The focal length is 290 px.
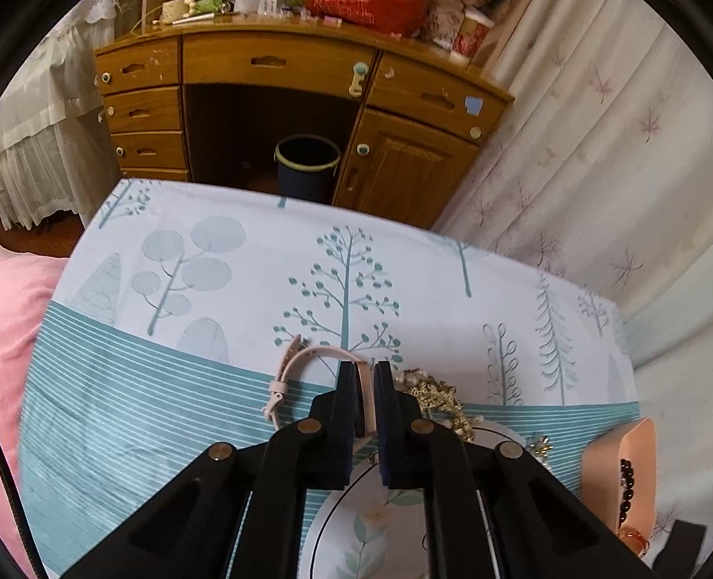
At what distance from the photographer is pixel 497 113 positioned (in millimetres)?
569

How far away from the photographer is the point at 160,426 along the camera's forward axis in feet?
0.41

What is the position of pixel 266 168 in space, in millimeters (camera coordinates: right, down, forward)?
(-411, -551, 1185)

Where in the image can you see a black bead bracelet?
(626, 486)

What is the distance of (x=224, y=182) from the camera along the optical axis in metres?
1.07

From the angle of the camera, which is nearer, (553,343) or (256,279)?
(256,279)

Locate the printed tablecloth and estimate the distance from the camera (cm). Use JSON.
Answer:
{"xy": [173, 402], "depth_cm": 13.6}

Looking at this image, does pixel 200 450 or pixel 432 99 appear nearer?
pixel 200 450

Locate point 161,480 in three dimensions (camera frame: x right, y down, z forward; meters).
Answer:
(-0.114, 0.109, 0.110)

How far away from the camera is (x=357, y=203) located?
893mm

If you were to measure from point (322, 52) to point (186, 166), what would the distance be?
1.843 feet

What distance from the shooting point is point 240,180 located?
1.12 m

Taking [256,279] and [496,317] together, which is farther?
[496,317]

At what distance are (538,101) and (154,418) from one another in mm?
816

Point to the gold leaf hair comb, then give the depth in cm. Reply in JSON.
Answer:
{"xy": [435, 393], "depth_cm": 17.6}

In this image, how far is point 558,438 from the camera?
0.18m

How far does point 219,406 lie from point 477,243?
28.23 inches

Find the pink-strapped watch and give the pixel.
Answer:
(368, 397)

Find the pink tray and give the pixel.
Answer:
[612, 467]

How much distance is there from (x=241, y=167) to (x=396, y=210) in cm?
76.1

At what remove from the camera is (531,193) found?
1.672ft

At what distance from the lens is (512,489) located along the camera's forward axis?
0.157 feet
